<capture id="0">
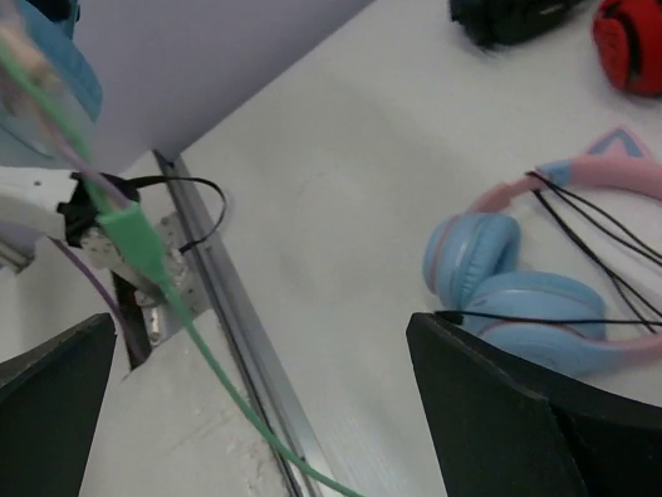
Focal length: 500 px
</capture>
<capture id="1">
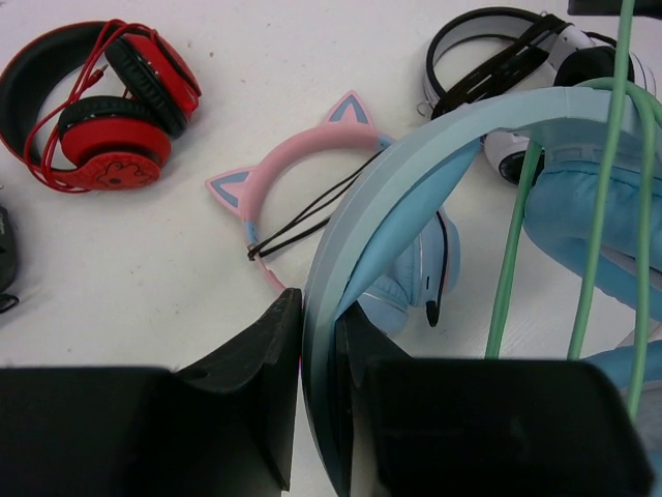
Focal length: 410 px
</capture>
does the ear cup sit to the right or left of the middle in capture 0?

Right

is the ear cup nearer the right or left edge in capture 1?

Left

